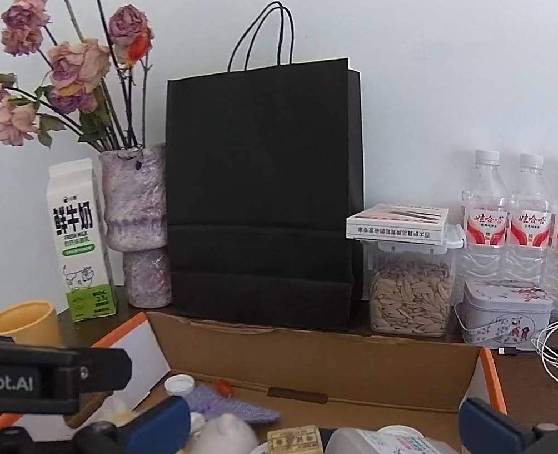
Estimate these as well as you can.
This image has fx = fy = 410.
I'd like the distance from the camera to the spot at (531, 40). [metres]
0.452
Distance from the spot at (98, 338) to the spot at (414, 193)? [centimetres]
47.4
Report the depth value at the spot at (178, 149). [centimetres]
53.2
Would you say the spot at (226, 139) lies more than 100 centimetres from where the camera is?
No.
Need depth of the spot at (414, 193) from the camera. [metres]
0.548
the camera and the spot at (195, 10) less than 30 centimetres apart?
No.
